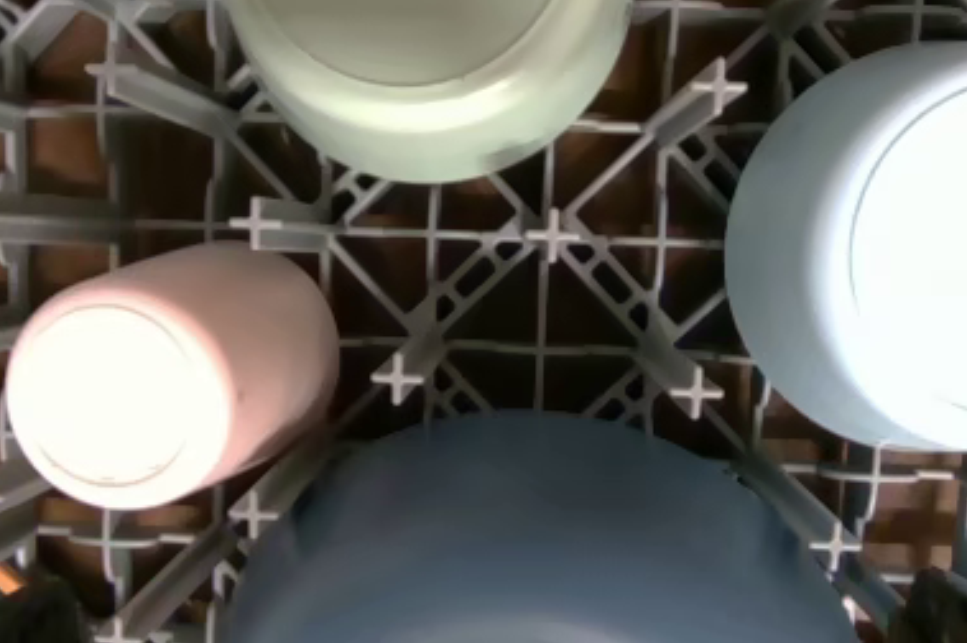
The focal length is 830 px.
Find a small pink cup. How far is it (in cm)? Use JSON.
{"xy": [172, 368], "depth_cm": 19.5}
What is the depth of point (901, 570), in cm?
29.5
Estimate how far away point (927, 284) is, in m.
0.197
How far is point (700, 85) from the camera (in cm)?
20.1
